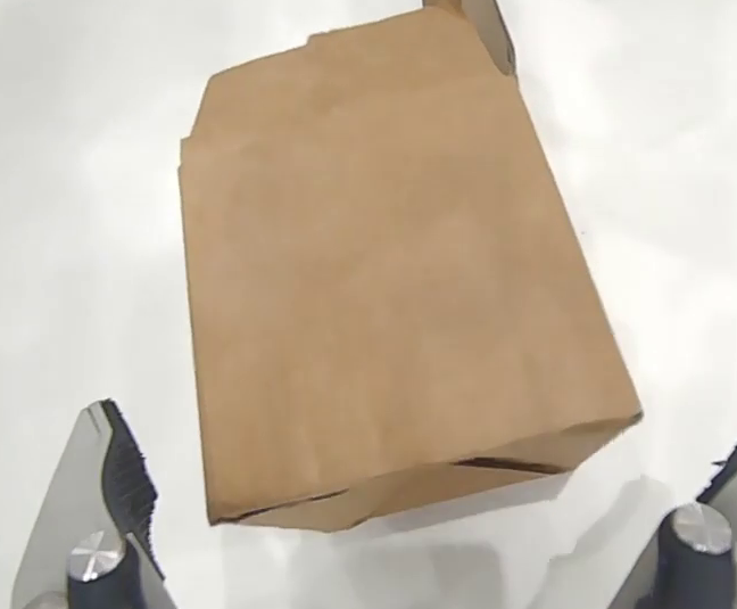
camera-nearest of the spot at pixel column 150, row 35 and the spot at pixel column 134, row 467: spot at pixel column 134, row 467
depth margin the spot at pixel column 46, row 158 over the spot at pixel column 702, row 187 (centimeters): 8
the spot at pixel column 702, row 187 distance from the spot at pixel column 46, row 158 (centimeters): 28
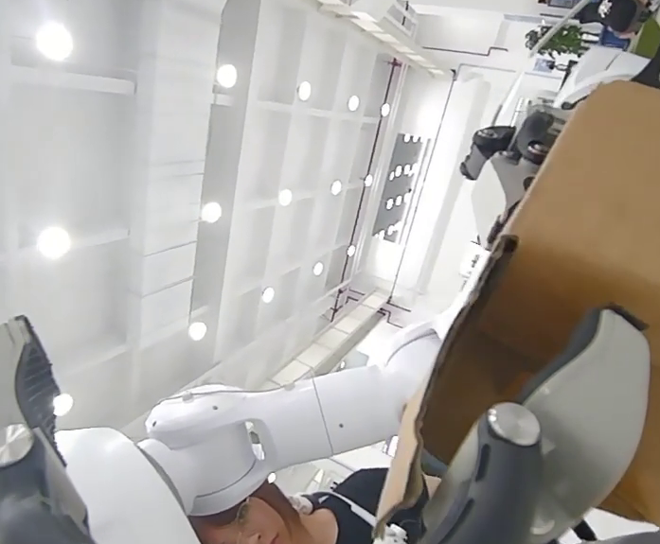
camera-nearest of the spot at pixel column 5, row 285 and the spot at pixel column 252, row 307: spot at pixel column 5, row 285
the spot at pixel column 211, row 3 distance from the spot at pixel column 5, row 285 (centimeters): 322
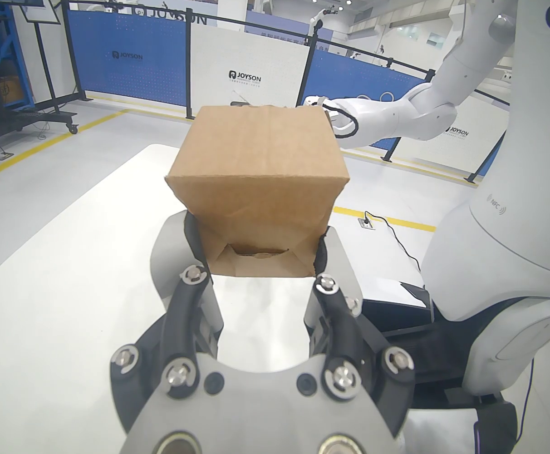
camera-nearest of the floor socket at pixel column 366, row 222 and the spot at pixel column 156, row 125: floor socket at pixel column 366, row 222
the floor socket at pixel column 366, row 222 distance from the spot at pixel column 156, row 125 (centimeters): 260
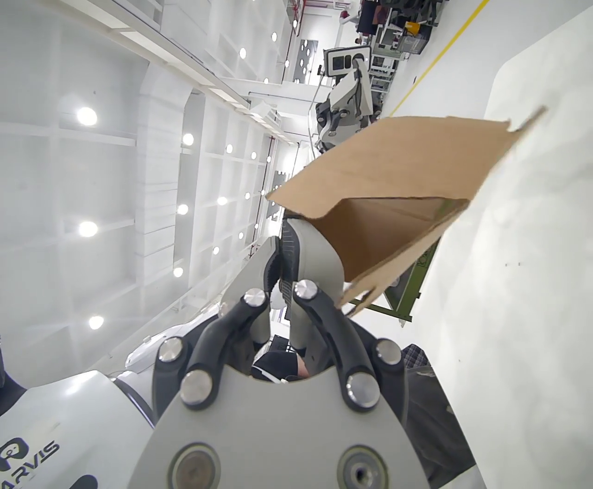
camera-nearest of the spot at pixel column 203, row 231 and the spot at pixel column 439, row 375: spot at pixel column 439, row 375
the spot at pixel column 140, row 314 distance from the spot at pixel column 521, row 187 (centimeters): 542
